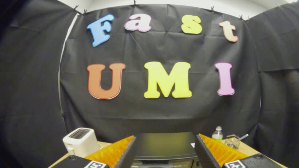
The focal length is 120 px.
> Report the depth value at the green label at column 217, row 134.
The depth is 462 millimetres.
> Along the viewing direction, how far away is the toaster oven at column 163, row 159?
The camera is 284 millimetres from the toaster oven at column 163, row 159.
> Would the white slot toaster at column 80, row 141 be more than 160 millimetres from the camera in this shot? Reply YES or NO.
YES
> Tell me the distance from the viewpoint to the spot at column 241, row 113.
759 millimetres or so.
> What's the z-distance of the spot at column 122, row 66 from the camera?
That's 857 millimetres.
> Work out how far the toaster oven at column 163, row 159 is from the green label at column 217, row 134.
approx 345 millimetres
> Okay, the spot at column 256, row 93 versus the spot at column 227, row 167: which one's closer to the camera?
The spot at column 227, row 167 is closer to the camera.
